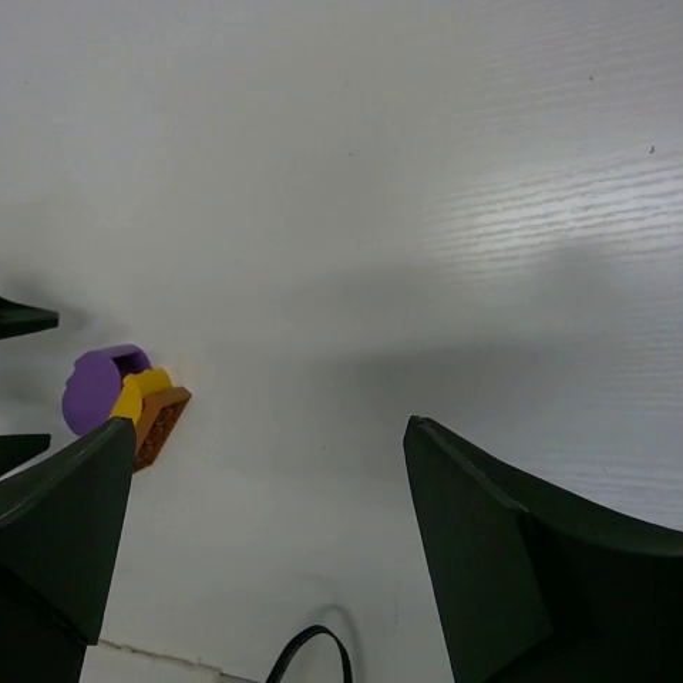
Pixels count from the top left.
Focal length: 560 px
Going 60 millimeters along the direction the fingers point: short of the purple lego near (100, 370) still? yes
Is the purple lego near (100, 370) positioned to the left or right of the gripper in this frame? left
